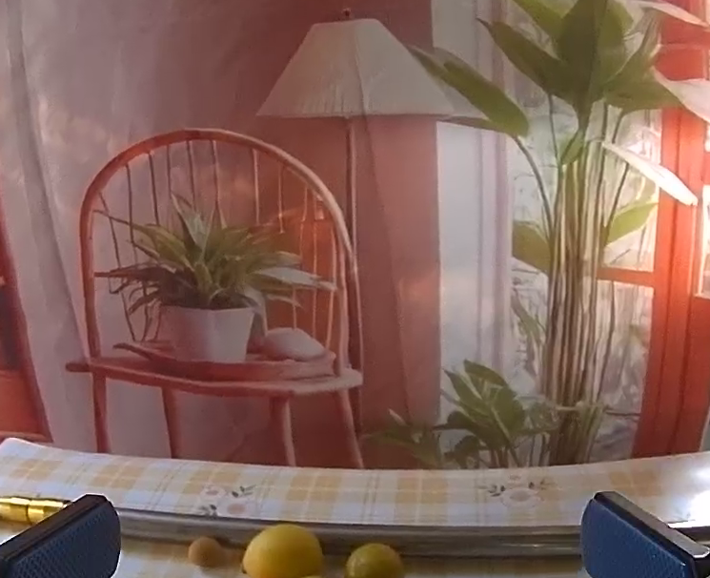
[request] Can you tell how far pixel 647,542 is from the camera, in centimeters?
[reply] around 10.2 cm
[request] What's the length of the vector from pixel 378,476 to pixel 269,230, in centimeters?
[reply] around 38.3 cm
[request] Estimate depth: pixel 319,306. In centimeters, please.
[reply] around 96.4 cm
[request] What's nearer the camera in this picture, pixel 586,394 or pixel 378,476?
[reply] pixel 378,476
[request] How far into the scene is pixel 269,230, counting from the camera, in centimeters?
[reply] around 93.7 cm
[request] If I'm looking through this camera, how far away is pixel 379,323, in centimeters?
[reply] around 96.1 cm
